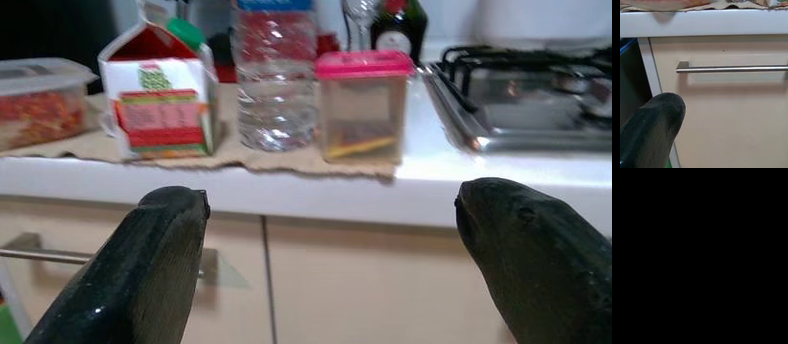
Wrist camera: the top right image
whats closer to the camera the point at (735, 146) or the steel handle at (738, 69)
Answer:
the steel handle at (738, 69)
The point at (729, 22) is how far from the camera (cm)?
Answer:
approximately 29.3 centimetres
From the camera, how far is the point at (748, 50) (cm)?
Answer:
approximately 32.3 centimetres
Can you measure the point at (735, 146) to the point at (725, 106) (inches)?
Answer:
approximately 4.6 inches
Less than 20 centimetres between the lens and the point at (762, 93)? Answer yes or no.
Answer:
no
